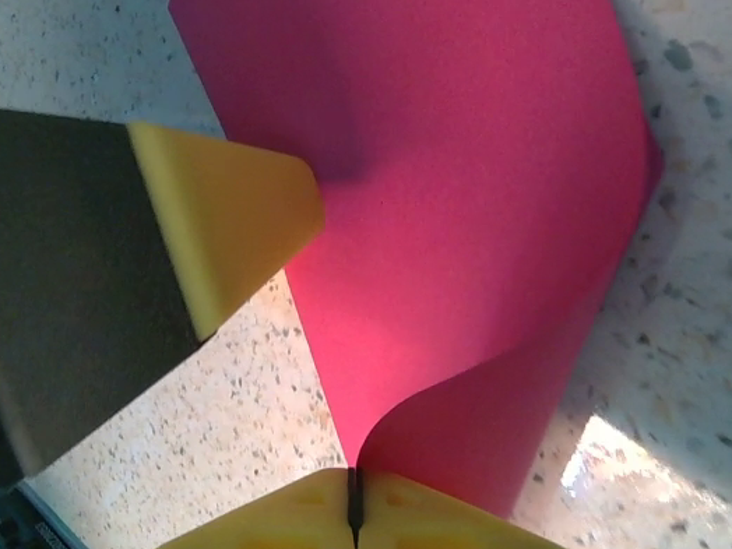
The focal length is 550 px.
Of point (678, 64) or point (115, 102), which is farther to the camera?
point (115, 102)

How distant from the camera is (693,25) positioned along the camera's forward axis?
0.274 feet

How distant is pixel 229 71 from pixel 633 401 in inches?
4.93

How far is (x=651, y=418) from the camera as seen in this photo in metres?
0.098

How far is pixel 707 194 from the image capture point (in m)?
0.086

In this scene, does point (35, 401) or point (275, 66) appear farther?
point (275, 66)

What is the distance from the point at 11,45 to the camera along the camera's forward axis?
234 millimetres

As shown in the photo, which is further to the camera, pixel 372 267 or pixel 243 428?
pixel 243 428

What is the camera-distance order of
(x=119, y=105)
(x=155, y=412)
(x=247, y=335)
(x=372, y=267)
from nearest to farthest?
(x=372, y=267) → (x=247, y=335) → (x=119, y=105) → (x=155, y=412)

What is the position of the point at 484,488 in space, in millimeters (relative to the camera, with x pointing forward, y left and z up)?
(106, -23, -42)

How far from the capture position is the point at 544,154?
0.323 feet

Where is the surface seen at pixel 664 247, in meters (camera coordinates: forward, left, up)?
(0.091, -0.049, 0.004)

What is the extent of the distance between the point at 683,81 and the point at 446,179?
4.3 cm

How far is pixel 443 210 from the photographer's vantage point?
11.3cm

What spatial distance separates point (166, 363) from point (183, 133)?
37mm

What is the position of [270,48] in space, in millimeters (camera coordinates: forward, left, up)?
(137, 24, 56)

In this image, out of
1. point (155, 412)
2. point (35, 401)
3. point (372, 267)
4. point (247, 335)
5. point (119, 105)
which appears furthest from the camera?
point (155, 412)

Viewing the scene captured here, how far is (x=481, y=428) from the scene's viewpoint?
106mm

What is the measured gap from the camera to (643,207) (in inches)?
3.62

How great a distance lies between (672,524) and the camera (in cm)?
9.9

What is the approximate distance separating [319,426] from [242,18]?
0.111 meters

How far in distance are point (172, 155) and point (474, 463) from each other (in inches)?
3.03
